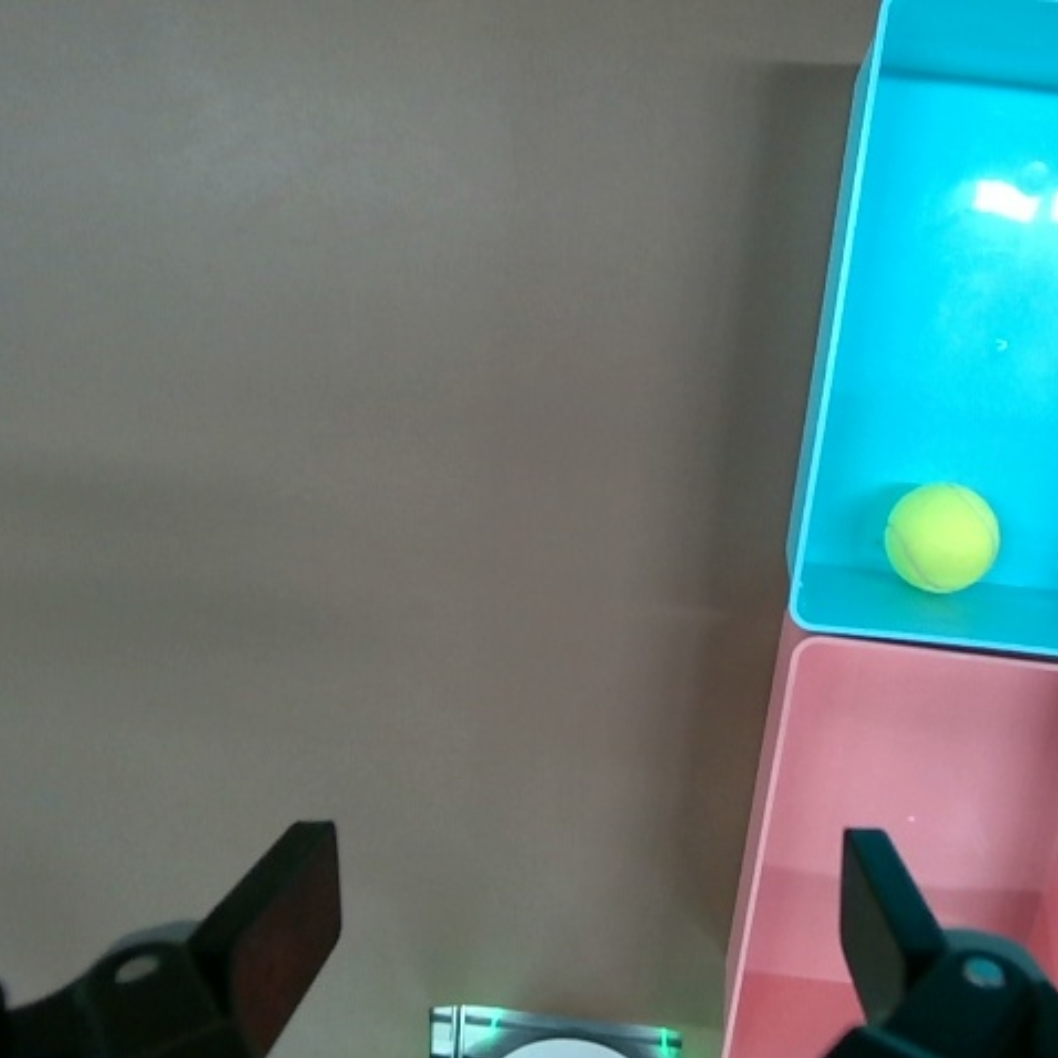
From this photo, how wide is the ball? I need it in cm. Reply in plain English. The breadth of the ball is about 6.5 centimeters.
Which is at a greater distance from the camera, the pink bin or the ball? Reply in plain English. Between the pink bin and the ball, the object deeper in the scene is the pink bin.
What's the straight distance from the pink bin near 1030,784 over to the ball near 941,532? I need it in cm. Reply in plain English. The vector from the pink bin near 1030,784 to the ball near 941,532 has a length of 22.3 centimeters.
